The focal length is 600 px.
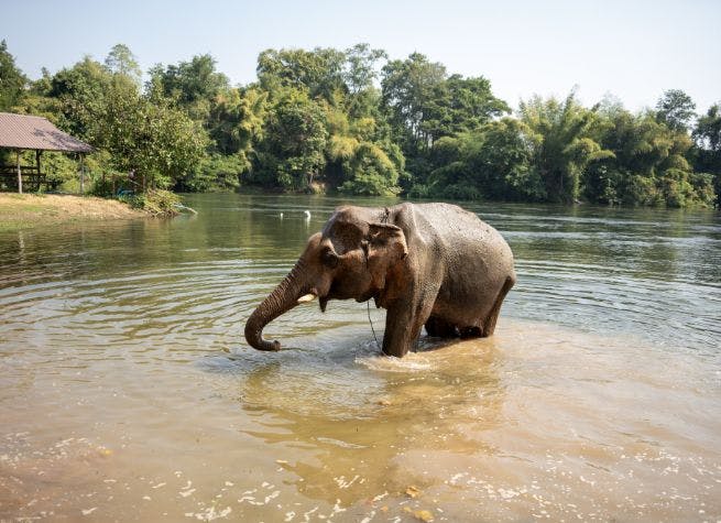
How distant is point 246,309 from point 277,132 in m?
64.9

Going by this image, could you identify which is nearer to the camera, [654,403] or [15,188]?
[654,403]

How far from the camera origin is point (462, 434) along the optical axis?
5703mm

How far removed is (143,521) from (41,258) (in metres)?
13.8

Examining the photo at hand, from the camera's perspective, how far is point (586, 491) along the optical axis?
4.67 metres

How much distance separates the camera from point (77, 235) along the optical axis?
22.1 m

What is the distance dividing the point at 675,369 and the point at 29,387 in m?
7.87

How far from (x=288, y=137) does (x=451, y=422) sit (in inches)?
2709

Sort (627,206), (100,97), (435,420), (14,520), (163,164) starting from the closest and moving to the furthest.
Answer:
(14,520), (435,420), (163,164), (100,97), (627,206)

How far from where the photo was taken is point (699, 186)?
67.7m

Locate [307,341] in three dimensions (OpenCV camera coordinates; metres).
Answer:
(-0.77, 1.17, 8.80)

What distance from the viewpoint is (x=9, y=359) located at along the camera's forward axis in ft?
24.6

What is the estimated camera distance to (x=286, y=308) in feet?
22.9

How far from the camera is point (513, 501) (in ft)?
14.7

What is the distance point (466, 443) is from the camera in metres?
5.50

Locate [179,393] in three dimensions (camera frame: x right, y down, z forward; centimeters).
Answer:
(-195, 143, 652)

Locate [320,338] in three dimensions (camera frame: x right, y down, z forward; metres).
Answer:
(-0.59, 1.15, 9.02)

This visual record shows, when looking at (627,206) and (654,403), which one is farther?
(627,206)

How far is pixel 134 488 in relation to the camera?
14.9 feet

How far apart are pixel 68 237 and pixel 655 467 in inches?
817

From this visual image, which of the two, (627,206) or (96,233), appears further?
(627,206)

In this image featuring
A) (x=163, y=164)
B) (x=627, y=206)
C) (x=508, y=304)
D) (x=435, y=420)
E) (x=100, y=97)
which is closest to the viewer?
(x=435, y=420)

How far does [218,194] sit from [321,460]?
60537mm
